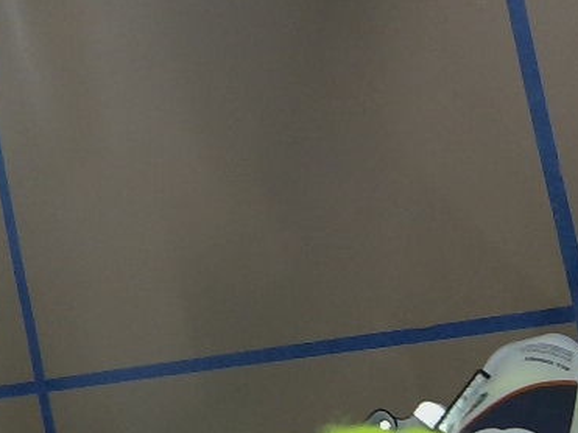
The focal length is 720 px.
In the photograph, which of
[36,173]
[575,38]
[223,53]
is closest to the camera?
[575,38]

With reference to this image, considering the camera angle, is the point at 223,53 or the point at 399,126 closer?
the point at 399,126

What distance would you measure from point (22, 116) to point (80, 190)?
7.7cm

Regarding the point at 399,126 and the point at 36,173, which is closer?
the point at 399,126

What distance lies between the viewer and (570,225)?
413mm

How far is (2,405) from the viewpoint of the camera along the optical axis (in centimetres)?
58.4

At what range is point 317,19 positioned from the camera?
1.527 feet

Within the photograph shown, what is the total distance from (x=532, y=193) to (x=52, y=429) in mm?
401

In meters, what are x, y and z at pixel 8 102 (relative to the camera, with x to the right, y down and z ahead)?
(-0.215, -0.088, 0.564)

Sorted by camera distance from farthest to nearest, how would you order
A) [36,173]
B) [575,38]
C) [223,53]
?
[36,173] > [223,53] > [575,38]

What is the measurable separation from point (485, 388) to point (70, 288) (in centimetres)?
34.1

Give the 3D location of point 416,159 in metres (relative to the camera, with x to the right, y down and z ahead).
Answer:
(0.080, -0.036, 0.446)

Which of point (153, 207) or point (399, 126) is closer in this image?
point (399, 126)

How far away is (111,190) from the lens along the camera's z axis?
0.53 metres

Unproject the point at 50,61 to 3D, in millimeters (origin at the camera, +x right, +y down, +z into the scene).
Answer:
(-178, -116, 548)

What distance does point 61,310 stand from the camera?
0.56 m

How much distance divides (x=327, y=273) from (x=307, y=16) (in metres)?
0.17

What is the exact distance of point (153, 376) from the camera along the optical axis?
0.53m

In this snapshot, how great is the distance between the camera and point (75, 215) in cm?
54.7

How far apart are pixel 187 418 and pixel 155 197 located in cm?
16.0

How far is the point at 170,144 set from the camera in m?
0.51

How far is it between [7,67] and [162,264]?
0.20 meters

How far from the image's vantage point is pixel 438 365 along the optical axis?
44.7 centimetres
